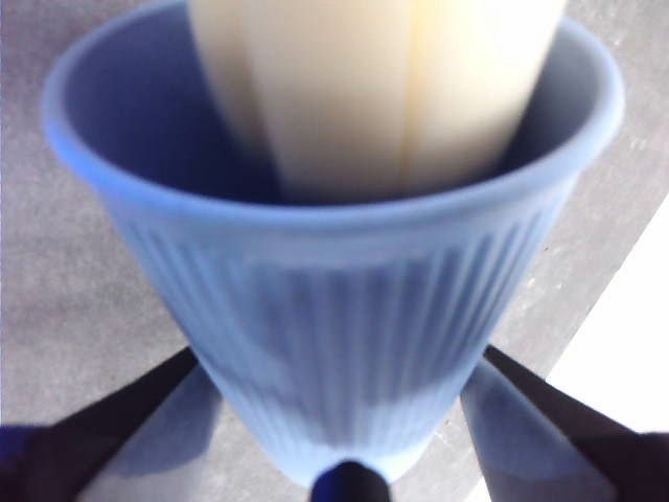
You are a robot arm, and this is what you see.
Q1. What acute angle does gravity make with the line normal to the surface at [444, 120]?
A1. About 41 degrees

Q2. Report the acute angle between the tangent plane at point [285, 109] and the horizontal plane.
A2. About 67 degrees

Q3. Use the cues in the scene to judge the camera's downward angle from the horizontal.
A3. About 37 degrees

